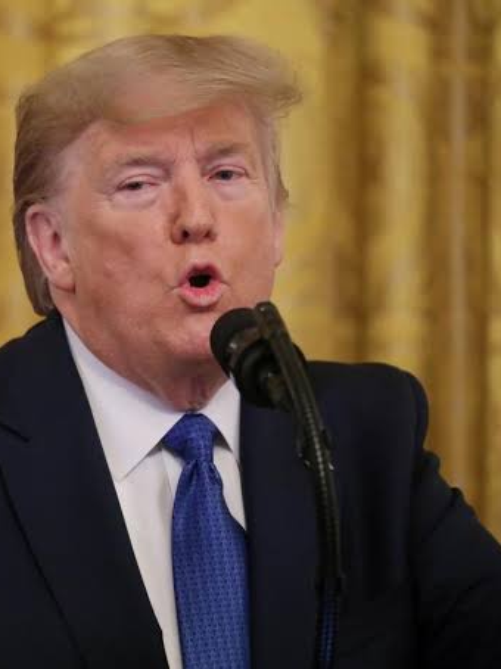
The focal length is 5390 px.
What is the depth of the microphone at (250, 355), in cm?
363.0
